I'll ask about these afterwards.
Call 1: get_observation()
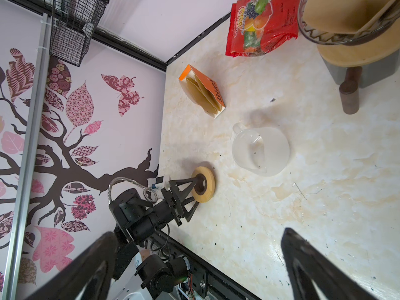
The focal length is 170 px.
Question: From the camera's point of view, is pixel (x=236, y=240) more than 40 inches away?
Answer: No.

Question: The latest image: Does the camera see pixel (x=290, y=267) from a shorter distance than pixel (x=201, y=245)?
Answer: Yes.

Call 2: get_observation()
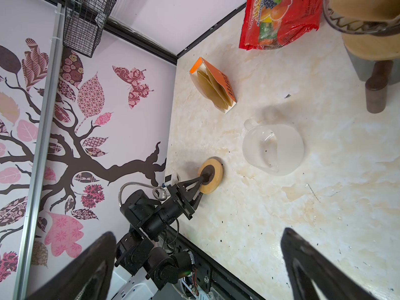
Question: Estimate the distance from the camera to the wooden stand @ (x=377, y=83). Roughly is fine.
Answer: 8 inches.

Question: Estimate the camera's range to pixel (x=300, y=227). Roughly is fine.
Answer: 13 inches.

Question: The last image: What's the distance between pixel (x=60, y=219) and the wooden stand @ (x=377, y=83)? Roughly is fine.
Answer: 34 inches.

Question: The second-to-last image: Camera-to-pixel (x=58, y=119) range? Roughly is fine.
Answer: 23 inches.

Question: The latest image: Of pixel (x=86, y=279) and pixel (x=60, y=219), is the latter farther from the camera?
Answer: Yes.

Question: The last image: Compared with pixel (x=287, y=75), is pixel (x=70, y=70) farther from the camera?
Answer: Yes.

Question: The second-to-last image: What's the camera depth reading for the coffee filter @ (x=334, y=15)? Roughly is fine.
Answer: 8 inches.

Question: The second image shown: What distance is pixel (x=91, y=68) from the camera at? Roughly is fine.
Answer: 25 inches.

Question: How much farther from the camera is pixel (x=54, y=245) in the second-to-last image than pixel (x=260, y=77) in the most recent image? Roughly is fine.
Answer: 6 inches.

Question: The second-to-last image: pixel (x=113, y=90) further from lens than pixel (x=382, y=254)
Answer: Yes.

